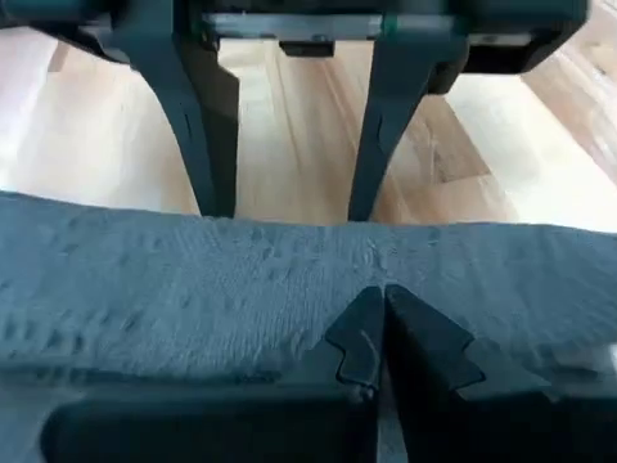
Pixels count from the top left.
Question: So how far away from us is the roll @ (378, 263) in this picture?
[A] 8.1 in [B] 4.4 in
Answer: [B]

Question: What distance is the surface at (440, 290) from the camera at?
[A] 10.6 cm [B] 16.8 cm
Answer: [A]

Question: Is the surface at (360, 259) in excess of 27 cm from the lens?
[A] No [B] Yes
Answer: [A]

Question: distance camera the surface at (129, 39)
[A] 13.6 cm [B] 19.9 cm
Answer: [A]

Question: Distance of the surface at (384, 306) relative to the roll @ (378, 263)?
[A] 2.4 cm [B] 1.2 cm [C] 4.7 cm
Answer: [A]

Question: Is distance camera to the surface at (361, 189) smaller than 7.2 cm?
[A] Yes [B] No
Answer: [B]

